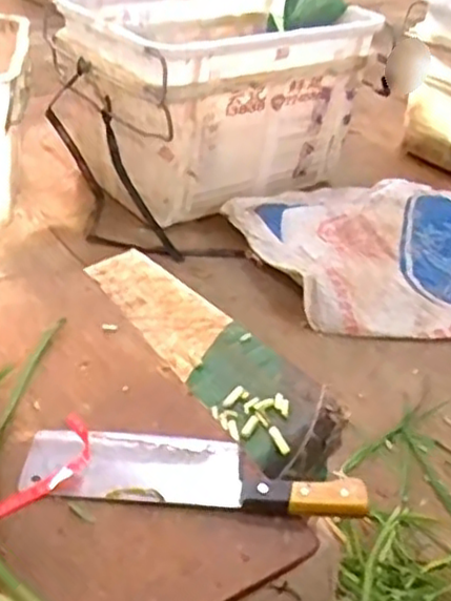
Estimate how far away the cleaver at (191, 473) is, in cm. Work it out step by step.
Edges: (26, 459), (365, 486)
Actual size ≈ 27.5 cm
Size in the image = √((365 − 26)² + (486 − 459)²) = 340 px
Focal length ≈ 730 px
Distance from the camera = focal length × actual size / size in the image = 730 × 27.5 / 340 = 59.0 cm
